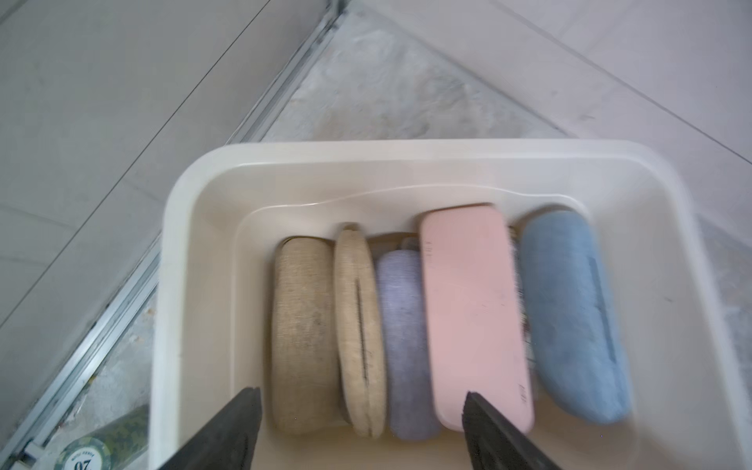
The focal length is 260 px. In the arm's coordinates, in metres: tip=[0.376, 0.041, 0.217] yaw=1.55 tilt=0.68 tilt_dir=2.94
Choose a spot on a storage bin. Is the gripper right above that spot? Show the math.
Storage bin: pixel (254, 194)
Where the gripper would land: (343, 346)
Gap right in the image ~ -0.064 m
Gap up in the image ~ 0.098 m
Image right, in the arm's axes = (cos(yaw), sin(yaw)) = (cos(1.55), sin(1.55)) = (0.021, 1.000)
Image up, in the arm's axes = (-sin(yaw), cos(yaw)) = (-1.000, 0.021)
Move = gap right * image right + gap up * image up = -0.064 * (0.021, 1.000) + 0.098 * (-1.000, 0.021) = (-0.099, -0.062) m
New position = tip + move = (0.376, 0.041) + (-0.099, -0.062) = (0.277, -0.021) m
Distance to move = sqrt((-0.099)**2 + (-0.062)**2) = 0.117 m
Lined up (within 0.02 m)? 0.117 >= 0.02, so no
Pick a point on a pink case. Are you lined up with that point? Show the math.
Pink case: pixel (476, 345)
Where the gripper would land: (343, 346)
Gap right in the image ~ 0.103 m
Gap up in the image ~ 0.000 m
Image right, in the arm's axes = (cos(yaw), sin(yaw)) = (cos(1.55), sin(1.55)) = (0.021, 1.000)
Image up, in the arm's axes = (-sin(yaw), cos(yaw)) = (-1.000, 0.021)
Move = gap right * image right + gap up * image up = 0.103 * (0.021, 1.000) + 0.000 * (-1.000, 0.021) = (0.002, 0.103) m
New position = tip + move = (0.376, 0.041) + (0.002, 0.103) = (0.378, 0.144) m
Distance to move = sqrt(0.002**2 + 0.103**2) = 0.103 m
Lined up (within 0.02 m)? 0.103 >= 0.02, so no
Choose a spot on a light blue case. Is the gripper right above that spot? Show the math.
Light blue case: pixel (581, 361)
Where the gripper would land: (343, 346)
Gap right in the image ~ 0.182 m
Gap up in the image ~ -0.010 m
Image right, in the arm's axes = (cos(yaw), sin(yaw)) = (cos(1.55), sin(1.55)) = (0.021, 1.000)
Image up, in the arm's axes = (-sin(yaw), cos(yaw)) = (-1.000, 0.021)
Move = gap right * image right + gap up * image up = 0.182 * (0.021, 1.000) + (-0.010) * (-1.000, 0.021) = (0.014, 0.182) m
New position = tip + move = (0.376, 0.041) + (0.014, 0.182) = (0.390, 0.223) m
Distance to move = sqrt(0.014**2 + 0.182**2) = 0.183 m
Lined up (within 0.02 m)? 0.183 >= 0.02, so no
